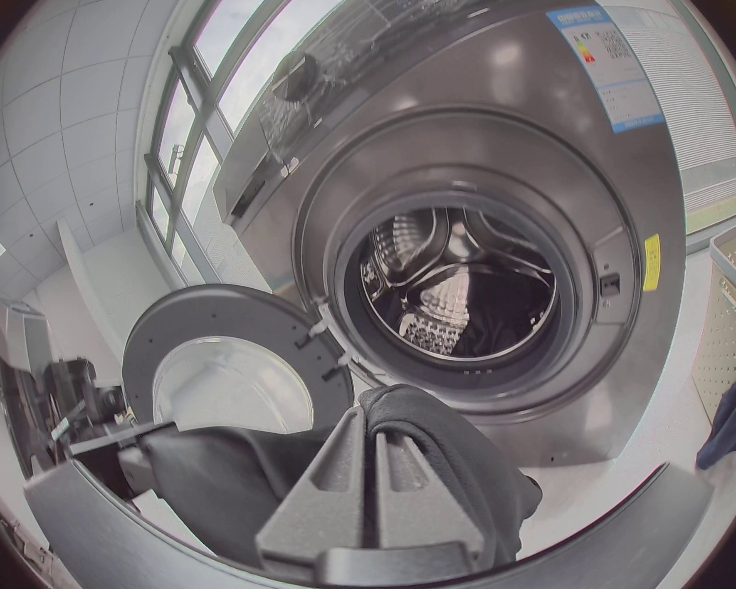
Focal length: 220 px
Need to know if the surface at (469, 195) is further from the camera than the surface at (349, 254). No
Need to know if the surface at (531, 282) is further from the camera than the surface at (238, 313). Yes
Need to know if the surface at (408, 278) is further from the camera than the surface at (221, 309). Yes
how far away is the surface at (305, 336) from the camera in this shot 33.8 centimetres
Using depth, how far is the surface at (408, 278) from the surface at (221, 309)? 47.1 centimetres
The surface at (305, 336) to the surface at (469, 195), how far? 29.8 centimetres
